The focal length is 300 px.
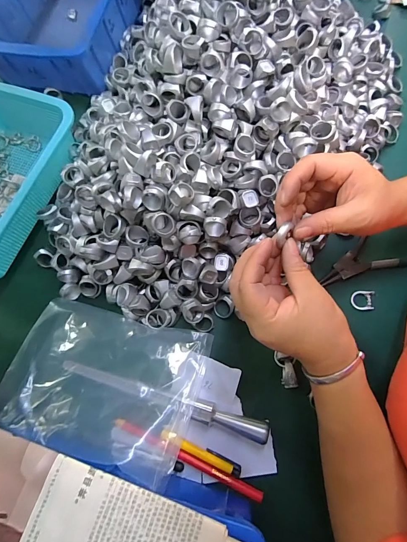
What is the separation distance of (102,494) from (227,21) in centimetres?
47.8

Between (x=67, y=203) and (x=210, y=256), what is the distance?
0.629 ft

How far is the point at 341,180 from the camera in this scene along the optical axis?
0.239 m

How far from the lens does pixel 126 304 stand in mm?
350

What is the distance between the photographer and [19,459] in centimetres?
24.9

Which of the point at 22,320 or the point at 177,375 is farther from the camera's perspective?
the point at 22,320

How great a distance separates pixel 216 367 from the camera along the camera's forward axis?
0.333 m

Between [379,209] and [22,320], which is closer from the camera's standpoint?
[379,209]

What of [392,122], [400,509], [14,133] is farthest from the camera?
[14,133]

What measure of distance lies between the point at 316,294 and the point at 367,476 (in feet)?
0.457

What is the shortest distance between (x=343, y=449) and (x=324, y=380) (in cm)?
5.6

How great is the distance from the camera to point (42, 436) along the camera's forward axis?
0.308 metres

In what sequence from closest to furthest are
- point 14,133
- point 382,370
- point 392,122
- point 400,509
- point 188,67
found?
point 400,509 < point 382,370 < point 188,67 < point 392,122 < point 14,133

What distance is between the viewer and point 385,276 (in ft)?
1.115

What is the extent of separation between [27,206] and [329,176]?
1.215 ft

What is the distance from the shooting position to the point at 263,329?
22.8 centimetres

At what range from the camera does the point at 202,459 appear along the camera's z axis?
321mm

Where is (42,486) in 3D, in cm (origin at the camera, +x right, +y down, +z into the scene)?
(-11.6, 15.8, 24.0)

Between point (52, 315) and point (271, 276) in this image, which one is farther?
point (52, 315)

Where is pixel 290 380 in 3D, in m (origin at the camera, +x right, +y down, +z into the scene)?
(0.093, 0.114, 0.317)

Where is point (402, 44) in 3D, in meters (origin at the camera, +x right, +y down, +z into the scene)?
(0.301, -0.343, 0.416)

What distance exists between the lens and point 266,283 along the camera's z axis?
26.6 cm

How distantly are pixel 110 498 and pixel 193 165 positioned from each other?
314mm
